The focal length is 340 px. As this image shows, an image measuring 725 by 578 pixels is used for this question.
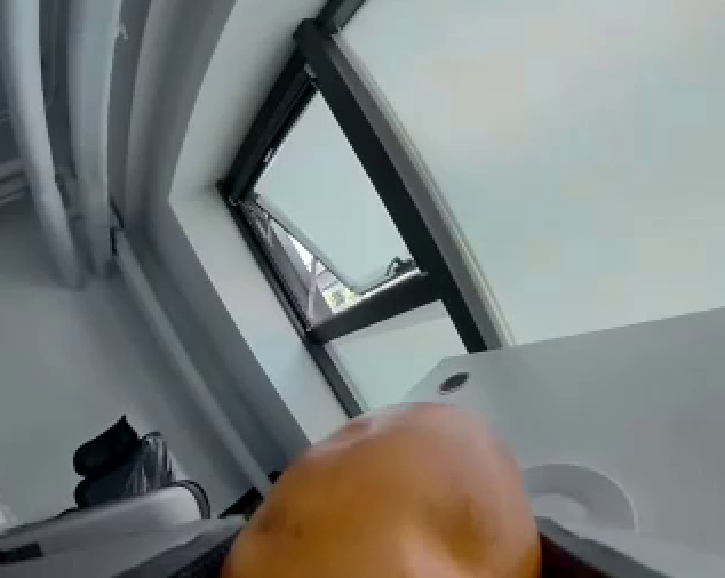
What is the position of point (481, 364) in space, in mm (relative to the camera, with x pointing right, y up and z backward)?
(212, -131, -581)

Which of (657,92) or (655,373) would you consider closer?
(655,373)

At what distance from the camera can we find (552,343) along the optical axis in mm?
508

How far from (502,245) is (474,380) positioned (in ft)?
1.588

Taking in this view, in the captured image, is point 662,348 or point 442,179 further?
point 442,179

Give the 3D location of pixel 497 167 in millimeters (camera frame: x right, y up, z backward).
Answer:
(330, 308, -817)

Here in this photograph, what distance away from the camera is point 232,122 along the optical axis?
1208 millimetres

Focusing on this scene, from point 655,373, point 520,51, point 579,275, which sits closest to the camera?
point 655,373

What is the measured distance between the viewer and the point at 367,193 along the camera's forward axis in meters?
1.227

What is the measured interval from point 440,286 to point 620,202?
0.515m

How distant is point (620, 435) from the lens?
0.819ft

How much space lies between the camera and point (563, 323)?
0.838 m

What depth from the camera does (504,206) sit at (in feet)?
2.763

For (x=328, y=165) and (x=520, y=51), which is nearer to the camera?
(x=520, y=51)

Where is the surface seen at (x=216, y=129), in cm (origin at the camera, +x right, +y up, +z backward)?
(-53.0, 59.2, -118.8)

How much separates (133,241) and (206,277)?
2.862ft

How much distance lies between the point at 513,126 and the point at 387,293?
63.4 centimetres

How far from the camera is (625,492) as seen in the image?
0.191m

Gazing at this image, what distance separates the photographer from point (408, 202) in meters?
0.945

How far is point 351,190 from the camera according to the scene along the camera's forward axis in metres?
1.274

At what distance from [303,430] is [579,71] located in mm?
1607

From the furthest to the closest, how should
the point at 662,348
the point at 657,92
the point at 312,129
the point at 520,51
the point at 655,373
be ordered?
the point at 312,129 > the point at 520,51 > the point at 657,92 > the point at 662,348 > the point at 655,373

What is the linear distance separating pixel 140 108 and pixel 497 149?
4.067ft
